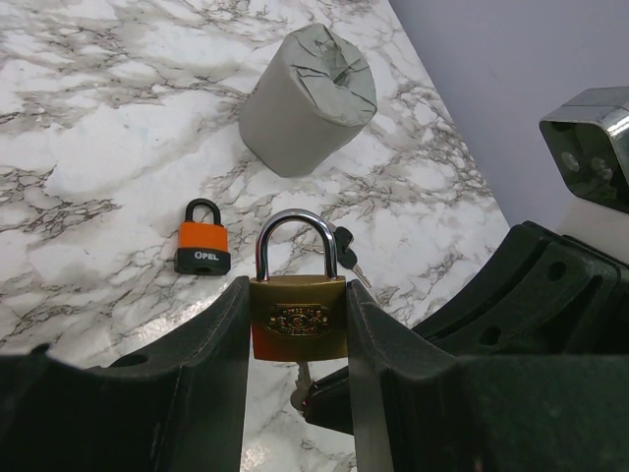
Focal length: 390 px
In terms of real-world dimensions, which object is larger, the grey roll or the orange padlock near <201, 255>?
The grey roll.

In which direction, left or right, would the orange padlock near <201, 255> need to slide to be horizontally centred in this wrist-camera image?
Right.

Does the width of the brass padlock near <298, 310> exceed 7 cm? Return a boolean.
False

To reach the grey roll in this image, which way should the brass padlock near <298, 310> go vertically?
Up.

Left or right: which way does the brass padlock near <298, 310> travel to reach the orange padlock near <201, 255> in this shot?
Left.

